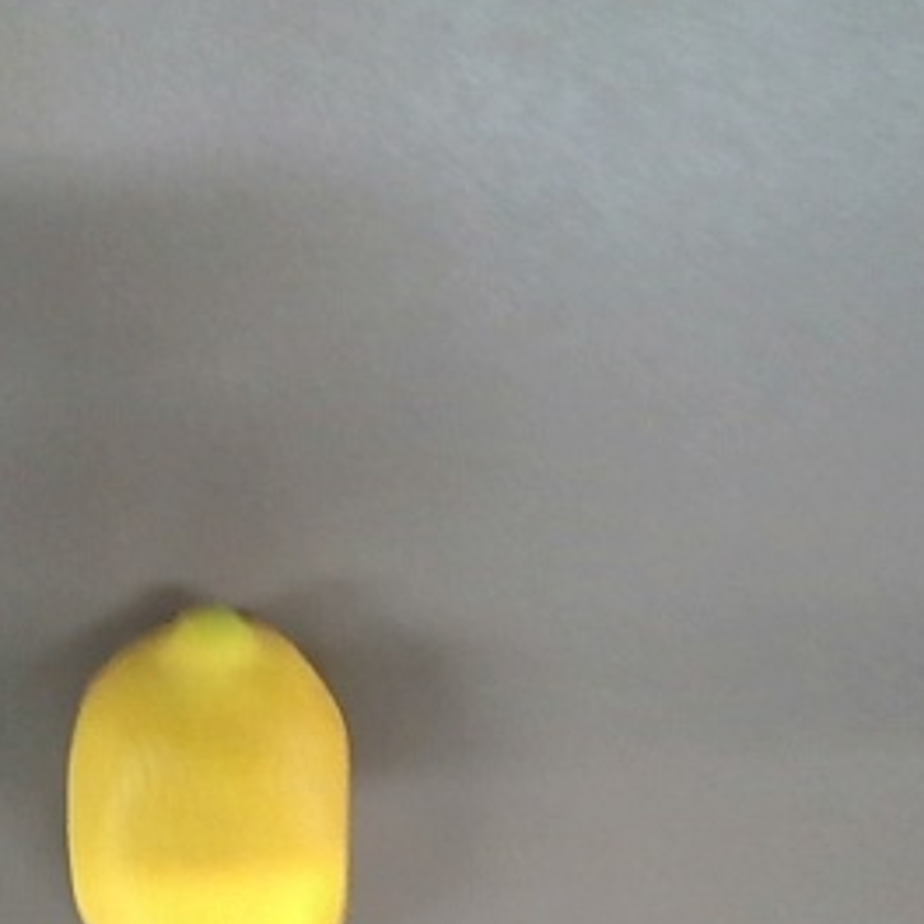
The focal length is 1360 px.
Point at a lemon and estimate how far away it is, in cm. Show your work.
Location: (204, 813)
Edge pixels: (68, 817), (351, 817)
Span in the image = 351 - 68 = 283 px
Real span ≈ 5.7 cm
Depth = focal length · real span / span in the image = 1360 · 5.7 / 283 = 27.4 cm
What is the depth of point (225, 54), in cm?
26.9
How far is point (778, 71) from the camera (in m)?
0.273
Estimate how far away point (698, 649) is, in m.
0.312
